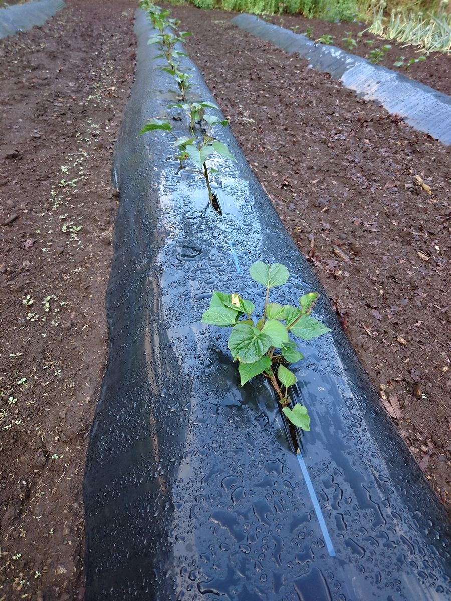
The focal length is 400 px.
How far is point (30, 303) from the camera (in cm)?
124.1
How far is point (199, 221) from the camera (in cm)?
105.1
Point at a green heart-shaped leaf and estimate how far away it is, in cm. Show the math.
Position in the image: (247, 342)
Edges: (230, 335), (266, 350)
Apparent span = √((266 - 230)² + (350 - 335)²) = 39 px
Real span ≈ 6.4 cm
Depth = focal length · real span / apparent span = 400 · 6.4 / 39 = 65.6 cm
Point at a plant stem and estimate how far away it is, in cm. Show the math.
Position in the image: (208, 184)
Edges: (204, 163), (212, 205)
Apparent span = √((212 - 204)² + (205 - 163)²) = 43 px
Real span ≈ 12.5 cm
Depth = focal length · real span / apparent span = 400 · 12.5 / 43 = 116.3 cm
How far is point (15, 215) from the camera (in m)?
1.491
